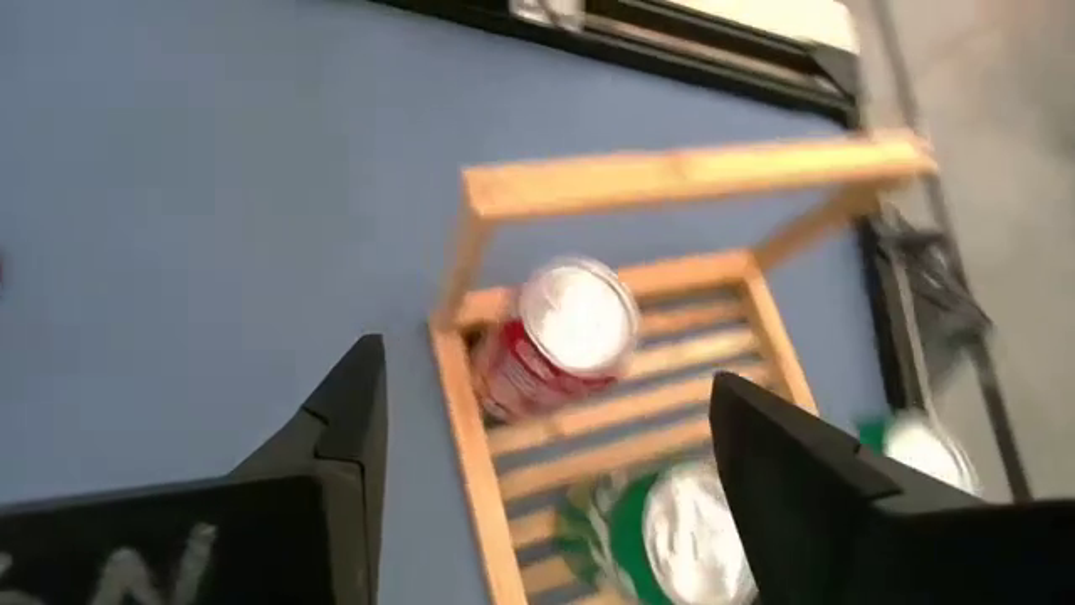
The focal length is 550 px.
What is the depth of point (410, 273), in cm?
36.0
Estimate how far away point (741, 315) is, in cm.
42.0
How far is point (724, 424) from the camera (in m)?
0.10
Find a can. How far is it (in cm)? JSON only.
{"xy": [550, 355], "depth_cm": 24.0}
